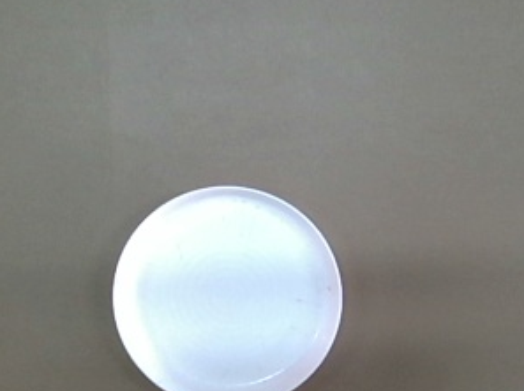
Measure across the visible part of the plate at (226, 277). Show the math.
Actual size ≈ 18.5 cm
Edges: (113, 297), (341, 297)
Size in pixels = 341 - 113 = 228 px
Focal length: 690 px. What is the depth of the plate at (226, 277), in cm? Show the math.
Depth = focal length * actual size / size in pixels = 690 * 18.5 / 228 = 56.0 cm
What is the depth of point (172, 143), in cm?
55.0
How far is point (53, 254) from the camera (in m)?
0.56
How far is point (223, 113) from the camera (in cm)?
54.7
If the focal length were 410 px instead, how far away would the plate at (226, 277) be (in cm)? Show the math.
Depth = focal length * actual size / size in pixels = 410 * 18.5 / 228 = 33.3 cm
